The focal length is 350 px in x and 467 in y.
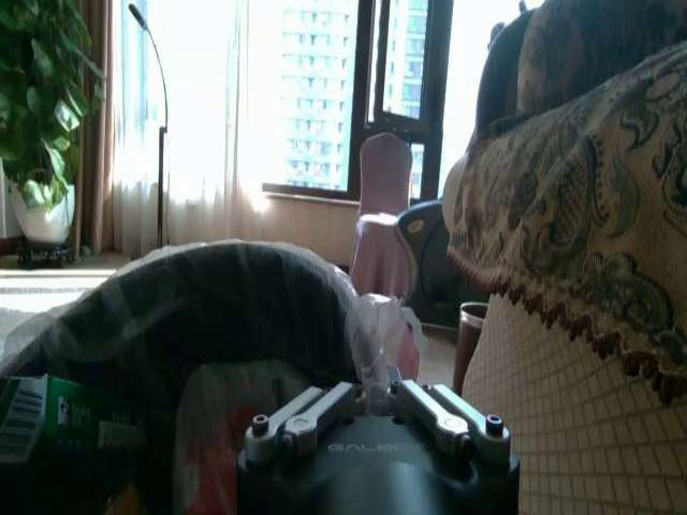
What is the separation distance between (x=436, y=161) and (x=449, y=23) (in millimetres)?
796

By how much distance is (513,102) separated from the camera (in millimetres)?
879

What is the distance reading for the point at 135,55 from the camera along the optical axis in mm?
2796

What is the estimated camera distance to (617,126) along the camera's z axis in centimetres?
27.4

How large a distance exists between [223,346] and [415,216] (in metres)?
1.734

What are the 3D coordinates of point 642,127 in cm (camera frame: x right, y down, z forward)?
(21.7, -7.6, 25.3)

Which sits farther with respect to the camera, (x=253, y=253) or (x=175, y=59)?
(x=175, y=59)

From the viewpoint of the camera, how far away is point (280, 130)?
293.7 cm

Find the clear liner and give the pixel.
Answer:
(378, 322)

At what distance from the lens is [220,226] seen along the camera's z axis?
109.94 inches

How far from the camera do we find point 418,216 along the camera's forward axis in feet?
6.227

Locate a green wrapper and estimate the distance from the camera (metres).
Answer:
(48, 430), 0.171 metres

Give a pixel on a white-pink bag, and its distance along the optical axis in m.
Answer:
[231, 424], 0.222 m

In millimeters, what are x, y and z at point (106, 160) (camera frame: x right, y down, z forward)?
(-1970, -640, 2830)

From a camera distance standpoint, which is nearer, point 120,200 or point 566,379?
point 566,379

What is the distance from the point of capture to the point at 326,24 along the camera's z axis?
281.6cm

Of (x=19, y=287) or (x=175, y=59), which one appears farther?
(x=175, y=59)

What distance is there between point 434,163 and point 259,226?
57.66 inches

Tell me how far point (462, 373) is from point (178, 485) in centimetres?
119.3

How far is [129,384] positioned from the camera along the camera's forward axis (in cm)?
21.2
